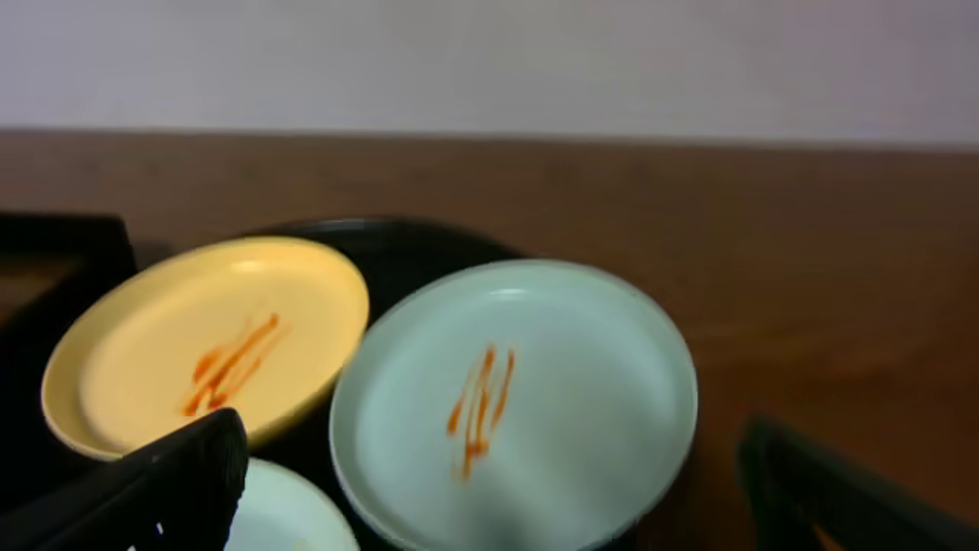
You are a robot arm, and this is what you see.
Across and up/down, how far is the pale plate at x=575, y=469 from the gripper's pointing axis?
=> 4.4 cm to the right, then 11.7 cm down
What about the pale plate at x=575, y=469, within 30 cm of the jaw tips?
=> yes
